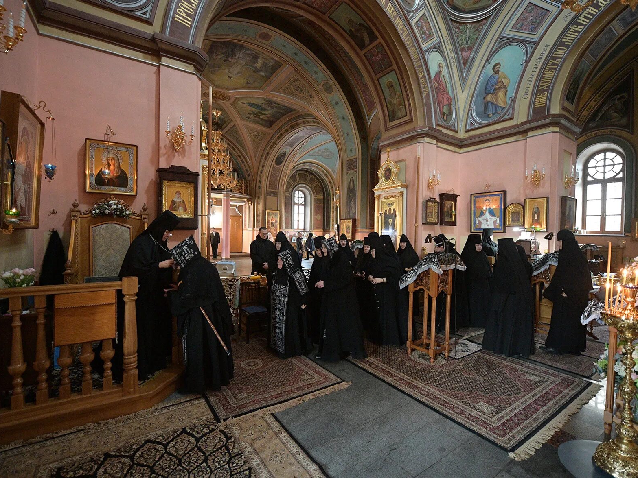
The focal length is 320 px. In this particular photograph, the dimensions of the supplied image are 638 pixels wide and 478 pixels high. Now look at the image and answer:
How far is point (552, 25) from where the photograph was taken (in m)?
9.79

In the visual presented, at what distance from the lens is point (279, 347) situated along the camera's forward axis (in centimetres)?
508

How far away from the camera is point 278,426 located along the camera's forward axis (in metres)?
3.24

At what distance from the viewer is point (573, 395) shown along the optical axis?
4060mm

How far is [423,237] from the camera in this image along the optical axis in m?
10.8

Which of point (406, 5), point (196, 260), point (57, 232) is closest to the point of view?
point (196, 260)

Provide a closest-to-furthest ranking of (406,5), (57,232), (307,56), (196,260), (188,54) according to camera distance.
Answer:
(196,260) → (57,232) → (188,54) → (406,5) → (307,56)

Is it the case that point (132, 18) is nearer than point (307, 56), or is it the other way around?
point (132, 18)

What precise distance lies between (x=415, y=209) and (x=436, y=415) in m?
8.15

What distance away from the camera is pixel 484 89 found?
11506 mm

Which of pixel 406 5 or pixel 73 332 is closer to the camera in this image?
pixel 73 332

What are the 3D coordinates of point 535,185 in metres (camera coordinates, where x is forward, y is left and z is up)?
(10.29, -6.88, 1.71)

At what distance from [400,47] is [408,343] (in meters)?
9.02

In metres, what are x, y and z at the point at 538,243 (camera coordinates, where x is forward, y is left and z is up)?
(9.50, -6.42, -0.13)

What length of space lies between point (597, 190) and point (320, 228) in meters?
21.1

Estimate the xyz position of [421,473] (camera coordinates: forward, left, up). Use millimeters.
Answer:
(2677, -854, -1960)

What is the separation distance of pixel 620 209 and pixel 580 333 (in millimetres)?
13704

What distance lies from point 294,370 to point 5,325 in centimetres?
333

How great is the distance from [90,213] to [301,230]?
85.3ft

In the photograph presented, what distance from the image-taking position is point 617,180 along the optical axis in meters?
15.0

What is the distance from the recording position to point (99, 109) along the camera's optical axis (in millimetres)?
5392

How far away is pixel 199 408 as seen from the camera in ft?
11.7

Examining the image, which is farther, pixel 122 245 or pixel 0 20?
pixel 122 245
